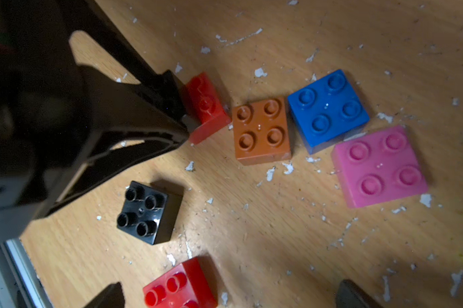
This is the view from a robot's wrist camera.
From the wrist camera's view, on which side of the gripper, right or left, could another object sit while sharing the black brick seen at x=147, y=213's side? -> Left.
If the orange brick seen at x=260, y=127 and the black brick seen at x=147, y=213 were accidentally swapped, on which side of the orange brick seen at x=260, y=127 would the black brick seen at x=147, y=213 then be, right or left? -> Right.
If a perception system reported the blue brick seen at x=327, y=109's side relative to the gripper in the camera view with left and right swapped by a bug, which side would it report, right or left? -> Left.
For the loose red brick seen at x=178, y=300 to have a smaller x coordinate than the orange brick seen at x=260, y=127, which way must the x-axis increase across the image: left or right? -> Right.
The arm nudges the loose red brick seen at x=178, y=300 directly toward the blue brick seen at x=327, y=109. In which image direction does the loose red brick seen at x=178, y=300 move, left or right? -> Right.
